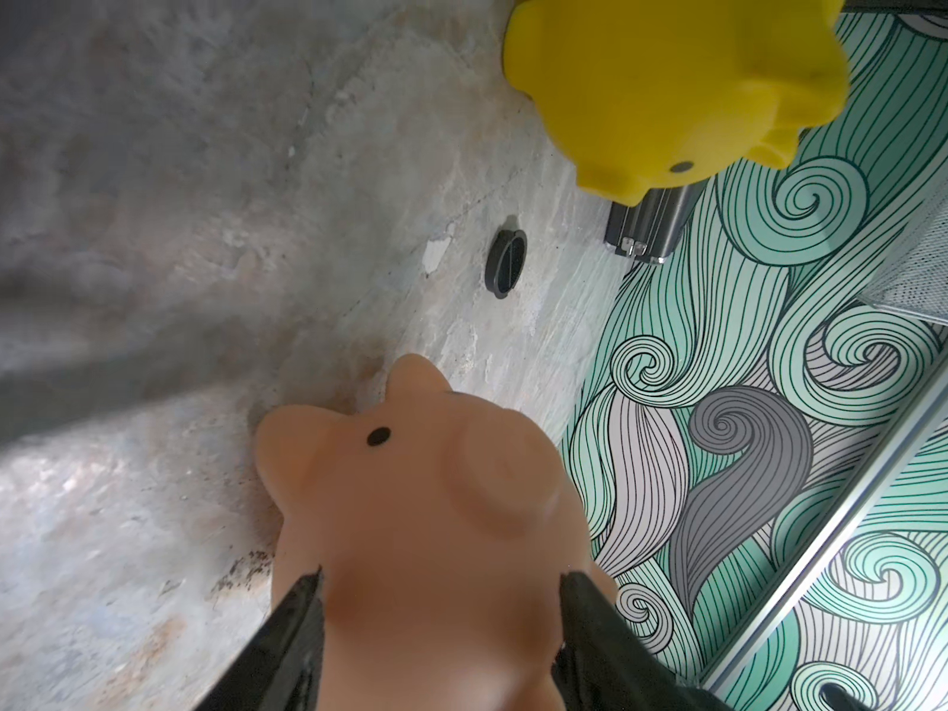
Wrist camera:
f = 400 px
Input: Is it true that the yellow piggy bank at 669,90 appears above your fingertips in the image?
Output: Yes.
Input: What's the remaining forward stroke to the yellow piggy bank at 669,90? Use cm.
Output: About 8.9 cm along the axis.
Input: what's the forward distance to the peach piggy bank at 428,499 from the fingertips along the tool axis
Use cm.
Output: Roughly 1.6 cm.
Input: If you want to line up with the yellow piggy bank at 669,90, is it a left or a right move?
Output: Right for the yellow piggy bank at 669,90.
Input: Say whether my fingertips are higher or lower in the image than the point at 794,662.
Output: The fingertips are higher in the image.
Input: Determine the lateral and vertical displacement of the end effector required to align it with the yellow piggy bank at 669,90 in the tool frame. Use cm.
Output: It's 7.3 cm right and 10.3 cm up.
